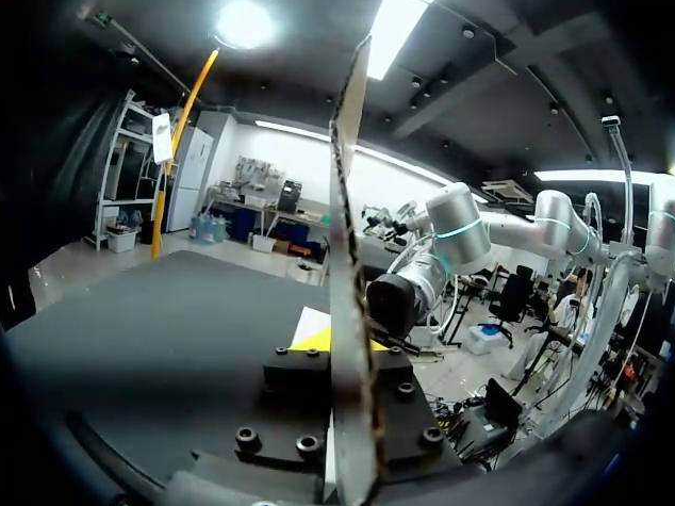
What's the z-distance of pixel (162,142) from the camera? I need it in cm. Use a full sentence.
Pixel (162,142) appears at a camera distance of 68.6 centimetres.

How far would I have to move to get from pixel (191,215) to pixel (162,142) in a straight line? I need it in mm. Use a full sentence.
distance from pixel (191,215) to pixel (162,142) is roughly 3743 millimetres

